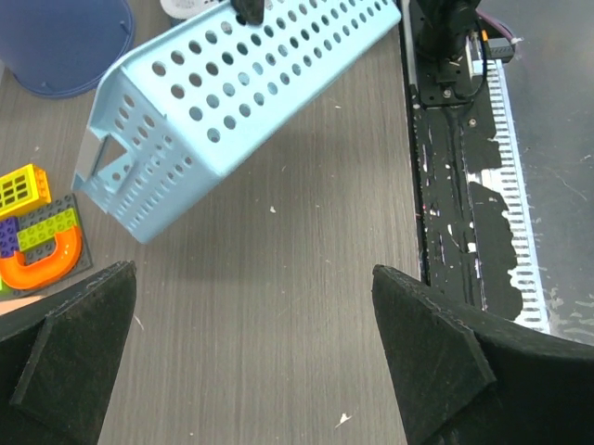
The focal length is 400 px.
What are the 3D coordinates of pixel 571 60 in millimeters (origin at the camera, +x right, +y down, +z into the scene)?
(378, -225, 591)

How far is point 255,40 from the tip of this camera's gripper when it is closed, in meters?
0.18

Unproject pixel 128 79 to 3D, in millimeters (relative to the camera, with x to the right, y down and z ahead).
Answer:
(-90, -77, 207)

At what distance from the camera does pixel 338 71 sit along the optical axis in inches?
11.93

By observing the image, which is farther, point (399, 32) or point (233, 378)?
point (399, 32)

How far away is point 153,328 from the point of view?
1.729 ft

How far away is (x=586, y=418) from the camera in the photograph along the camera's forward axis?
6.0 cm

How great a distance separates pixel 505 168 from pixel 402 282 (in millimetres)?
499

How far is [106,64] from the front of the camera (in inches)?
25.66

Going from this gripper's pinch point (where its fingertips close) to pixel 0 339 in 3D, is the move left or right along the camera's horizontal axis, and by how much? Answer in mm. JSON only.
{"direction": "left", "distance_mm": 40}

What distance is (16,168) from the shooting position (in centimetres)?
62.5

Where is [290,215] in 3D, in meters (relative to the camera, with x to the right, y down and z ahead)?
(-0.011, -0.009, 0.560)

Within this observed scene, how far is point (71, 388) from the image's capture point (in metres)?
0.09

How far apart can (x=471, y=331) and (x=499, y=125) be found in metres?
0.56

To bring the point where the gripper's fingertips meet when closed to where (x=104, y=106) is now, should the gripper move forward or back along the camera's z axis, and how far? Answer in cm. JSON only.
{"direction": "forward", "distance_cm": 8.0}

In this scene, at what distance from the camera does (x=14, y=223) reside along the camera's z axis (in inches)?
22.60

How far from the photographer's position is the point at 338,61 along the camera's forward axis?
11.97 inches

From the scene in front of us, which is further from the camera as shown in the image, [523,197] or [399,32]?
[399,32]

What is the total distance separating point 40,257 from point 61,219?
63 mm

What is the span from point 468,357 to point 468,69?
1.953 ft

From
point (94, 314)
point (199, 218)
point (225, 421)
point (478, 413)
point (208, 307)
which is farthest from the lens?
point (199, 218)

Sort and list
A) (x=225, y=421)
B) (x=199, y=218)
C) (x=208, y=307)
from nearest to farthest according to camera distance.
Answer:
(x=225, y=421), (x=208, y=307), (x=199, y=218)

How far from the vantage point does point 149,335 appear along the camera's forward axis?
0.53 metres

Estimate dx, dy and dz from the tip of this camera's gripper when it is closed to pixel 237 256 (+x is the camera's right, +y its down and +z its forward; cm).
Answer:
(-6.7, 2.8, 40.0)

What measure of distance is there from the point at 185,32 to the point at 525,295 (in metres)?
0.48

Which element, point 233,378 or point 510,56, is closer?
point 233,378

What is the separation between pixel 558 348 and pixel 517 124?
1.879 ft
